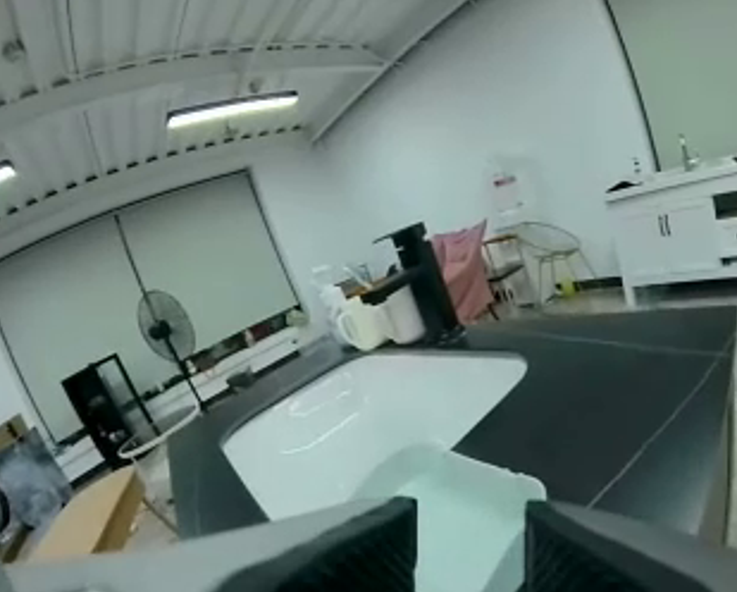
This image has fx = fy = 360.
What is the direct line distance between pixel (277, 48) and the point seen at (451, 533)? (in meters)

about 3.76m

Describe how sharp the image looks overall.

Somewhat soft and blurry

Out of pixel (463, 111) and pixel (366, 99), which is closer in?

pixel (463, 111)

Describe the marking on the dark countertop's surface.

Thin, pale lines

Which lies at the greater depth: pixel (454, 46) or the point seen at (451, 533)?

pixel (454, 46)

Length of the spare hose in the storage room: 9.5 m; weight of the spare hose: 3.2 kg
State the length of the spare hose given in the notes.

The spare hose is 9.5 m long.

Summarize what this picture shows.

A tilted view from a gripper holding a pale, translucent object over a white sink in a dark countertop, with a fan, chairs and a white cabinet in the room behind.

